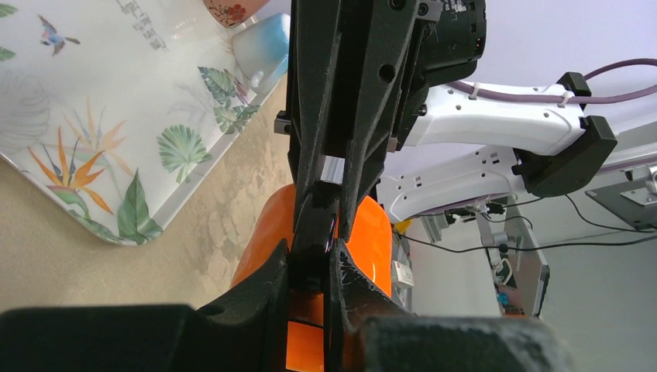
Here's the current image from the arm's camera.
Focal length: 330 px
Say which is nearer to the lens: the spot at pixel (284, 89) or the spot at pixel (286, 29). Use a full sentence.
Looking at the spot at pixel (284, 89) and the spot at pixel (286, 29), what sits nearer the lens is the spot at pixel (286, 29).

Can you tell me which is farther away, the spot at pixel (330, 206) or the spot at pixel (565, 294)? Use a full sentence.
Comparing the spot at pixel (330, 206) with the spot at pixel (565, 294), the object at greater depth is the spot at pixel (565, 294).

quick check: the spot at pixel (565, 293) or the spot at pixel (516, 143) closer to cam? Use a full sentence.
Looking at the spot at pixel (565, 293) and the spot at pixel (516, 143), what sits nearer the lens is the spot at pixel (516, 143).

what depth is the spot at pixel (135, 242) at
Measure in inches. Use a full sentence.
The distance between the lens and the spot at pixel (135, 242) is 11.5 inches.

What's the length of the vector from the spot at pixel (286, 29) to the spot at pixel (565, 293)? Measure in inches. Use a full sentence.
The spot at pixel (286, 29) and the spot at pixel (565, 293) are 29.0 inches apart.

